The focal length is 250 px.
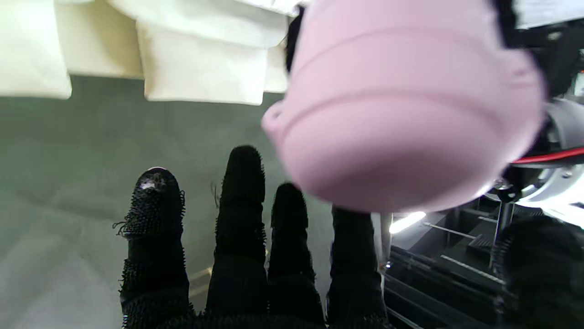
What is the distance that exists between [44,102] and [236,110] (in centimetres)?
38.0

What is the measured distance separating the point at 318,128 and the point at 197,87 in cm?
58.2

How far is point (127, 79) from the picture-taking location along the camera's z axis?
47.9cm

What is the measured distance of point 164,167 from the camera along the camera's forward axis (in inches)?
21.63

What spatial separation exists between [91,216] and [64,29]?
0.319 metres

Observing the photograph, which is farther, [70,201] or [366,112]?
[70,201]

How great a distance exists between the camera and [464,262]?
3.394 metres

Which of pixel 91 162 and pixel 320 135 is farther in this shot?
pixel 91 162

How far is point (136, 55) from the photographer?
485 mm

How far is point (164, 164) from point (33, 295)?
30.0 centimetres

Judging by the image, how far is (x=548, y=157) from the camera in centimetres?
15.4

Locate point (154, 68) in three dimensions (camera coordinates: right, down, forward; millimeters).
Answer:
(-269, -204, 509)

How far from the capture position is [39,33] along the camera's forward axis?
379mm

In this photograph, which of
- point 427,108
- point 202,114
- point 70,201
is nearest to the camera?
point 427,108

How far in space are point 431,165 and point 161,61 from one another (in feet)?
1.918

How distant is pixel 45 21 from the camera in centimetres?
38.3

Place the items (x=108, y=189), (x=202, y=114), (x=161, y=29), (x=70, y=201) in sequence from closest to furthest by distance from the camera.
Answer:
(x=70, y=201) → (x=108, y=189) → (x=161, y=29) → (x=202, y=114)

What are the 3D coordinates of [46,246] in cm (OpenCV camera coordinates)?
(-39.3, 12.8, 40.3)

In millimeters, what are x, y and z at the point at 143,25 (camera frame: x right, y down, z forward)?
(-280, -279, 485)

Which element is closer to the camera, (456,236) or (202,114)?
(202,114)

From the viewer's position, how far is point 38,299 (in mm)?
399

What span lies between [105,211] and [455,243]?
4.573 m

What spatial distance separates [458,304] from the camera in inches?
112.79
